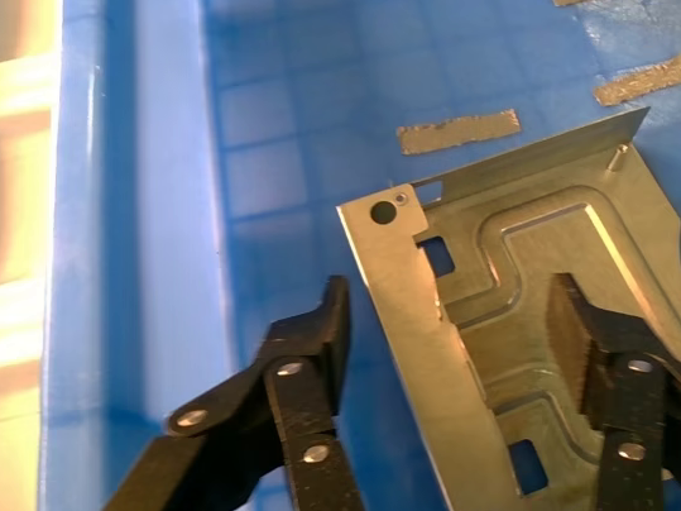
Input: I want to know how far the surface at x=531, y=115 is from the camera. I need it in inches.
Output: Around 7.8 inches.
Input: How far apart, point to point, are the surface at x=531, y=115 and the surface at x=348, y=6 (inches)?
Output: Around 3.6 inches.
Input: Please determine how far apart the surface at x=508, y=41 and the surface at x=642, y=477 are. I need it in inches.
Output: Around 7.1 inches.
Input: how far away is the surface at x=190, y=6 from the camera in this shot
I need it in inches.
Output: Around 9.6 inches.
